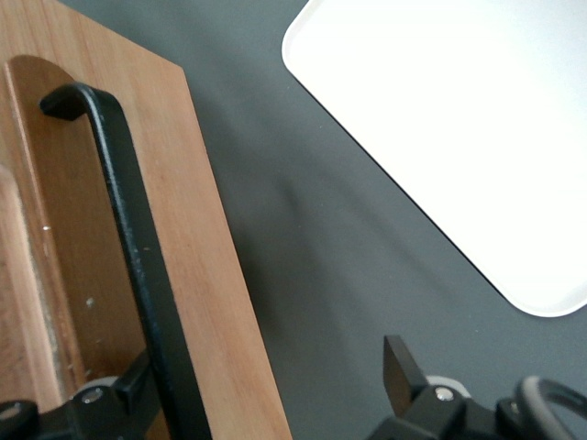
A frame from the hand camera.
**Question:** please estimate depth for the handle bar near [138, 247]
**Answer:** 4.9 inches.

**Question:** How far off is pixel [105, 303] from whoever took this picture?
**Answer:** 5.9 inches.

**Question:** Compute the depth of pixel [321, 192] in camera coordinates.
**Answer:** 15.2 inches.

**Question:** Is pixel [314, 64] or is pixel [529, 264] the farther one from the camera?
**Answer:** Pixel [314, 64].

**Question:** From where this photo was taken, how far away is pixel [299, 320]?
**Answer:** 16.0 inches.

**Question:** Could you estimate how far pixel [201, 263] is from the camera?
**Answer:** 8.1 inches.

**Question:** does the camera sit more than 7 inches from pixel [444, 45]
Write 1 for yes and 0 for no.
**Answer:** 1

